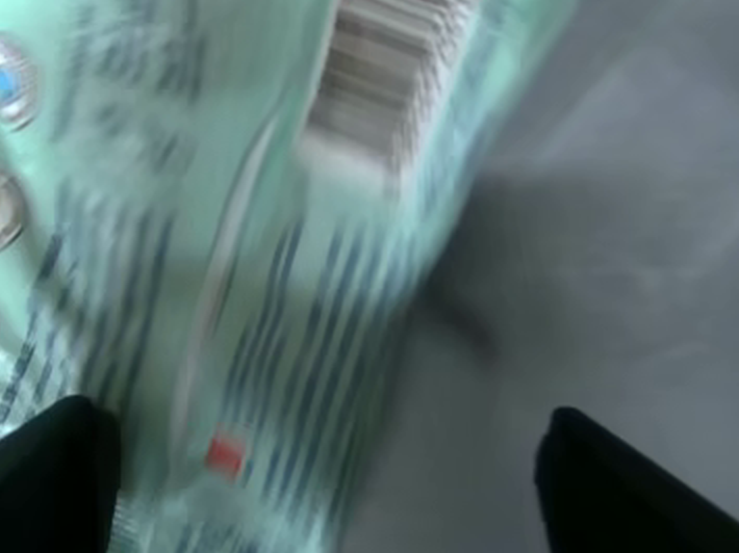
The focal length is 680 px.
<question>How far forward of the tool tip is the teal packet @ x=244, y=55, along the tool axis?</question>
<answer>Looking down the gripper's axis, the fingertips are behind the teal packet @ x=244, y=55 by 1.7 centimeters.</answer>
